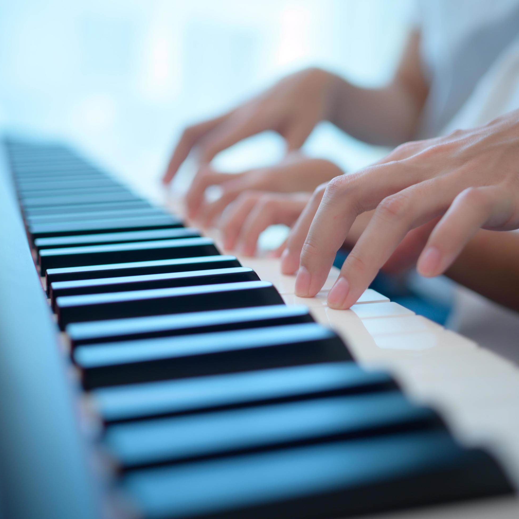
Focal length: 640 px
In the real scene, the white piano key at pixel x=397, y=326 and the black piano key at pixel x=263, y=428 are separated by 85 millimetres, point to point.
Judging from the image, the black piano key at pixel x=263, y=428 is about 93 millimetres long.
